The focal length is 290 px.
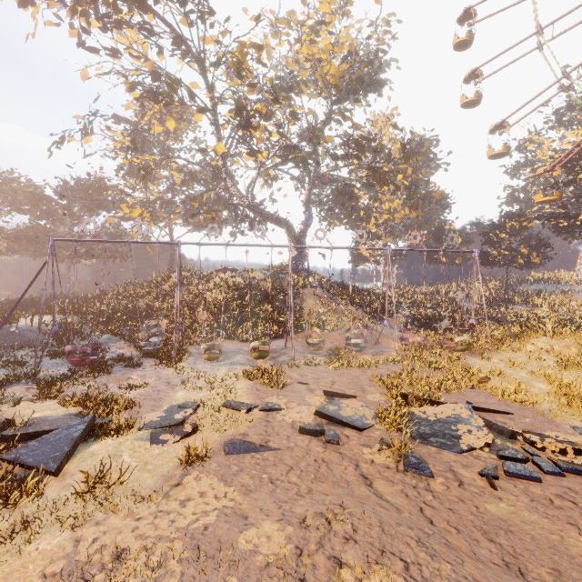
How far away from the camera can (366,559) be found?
417 centimetres

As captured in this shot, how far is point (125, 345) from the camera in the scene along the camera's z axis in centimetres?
1823

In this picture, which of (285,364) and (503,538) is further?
(285,364)

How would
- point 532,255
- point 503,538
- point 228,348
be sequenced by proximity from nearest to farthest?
1. point 503,538
2. point 228,348
3. point 532,255

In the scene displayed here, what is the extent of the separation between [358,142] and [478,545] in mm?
28354

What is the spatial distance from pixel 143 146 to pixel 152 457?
21769 millimetres

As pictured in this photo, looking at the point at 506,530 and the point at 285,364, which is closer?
the point at 506,530

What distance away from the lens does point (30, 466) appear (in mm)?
6324

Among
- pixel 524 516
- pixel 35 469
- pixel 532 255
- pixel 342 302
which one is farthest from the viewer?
pixel 532 255

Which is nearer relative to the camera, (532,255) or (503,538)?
(503,538)

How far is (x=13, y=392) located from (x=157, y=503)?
9007 millimetres

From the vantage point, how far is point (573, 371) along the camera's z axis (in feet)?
43.9

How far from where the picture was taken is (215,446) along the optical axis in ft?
24.6

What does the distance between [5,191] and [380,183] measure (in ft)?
183

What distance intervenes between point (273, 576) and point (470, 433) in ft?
21.5

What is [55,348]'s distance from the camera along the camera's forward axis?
56.0 feet

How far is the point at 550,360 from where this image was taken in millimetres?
15438

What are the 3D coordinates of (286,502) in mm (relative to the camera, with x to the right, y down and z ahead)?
(-77, 3990, 5492)

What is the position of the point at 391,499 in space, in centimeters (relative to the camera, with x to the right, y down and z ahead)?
(194, 402, 561)

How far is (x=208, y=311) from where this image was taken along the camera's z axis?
69.2 ft

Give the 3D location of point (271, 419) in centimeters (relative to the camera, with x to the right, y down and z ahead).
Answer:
(-60, 393, 890)

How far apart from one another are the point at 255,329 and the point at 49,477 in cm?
1471

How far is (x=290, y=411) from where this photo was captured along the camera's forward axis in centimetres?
938
